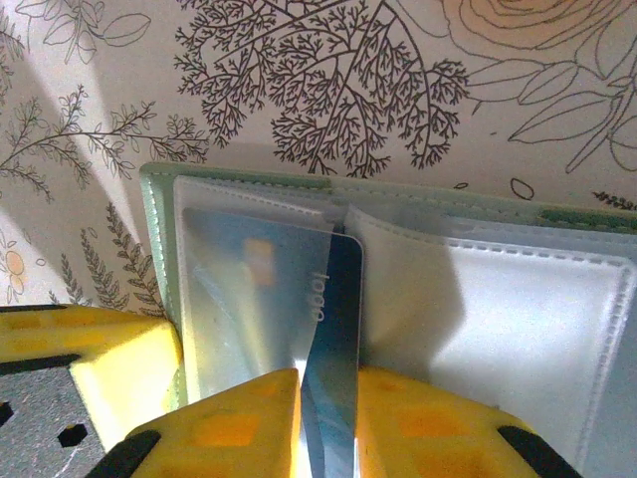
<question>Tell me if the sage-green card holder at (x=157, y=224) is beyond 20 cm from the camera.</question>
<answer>No</answer>
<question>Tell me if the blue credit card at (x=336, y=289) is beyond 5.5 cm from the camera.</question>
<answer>Yes</answer>
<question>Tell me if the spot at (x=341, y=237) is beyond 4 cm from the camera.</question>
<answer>Yes</answer>
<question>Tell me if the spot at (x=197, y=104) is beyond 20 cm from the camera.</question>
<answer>No</answer>
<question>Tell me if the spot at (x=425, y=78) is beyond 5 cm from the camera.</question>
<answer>Yes</answer>
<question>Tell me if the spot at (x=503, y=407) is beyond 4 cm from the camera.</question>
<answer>Yes</answer>
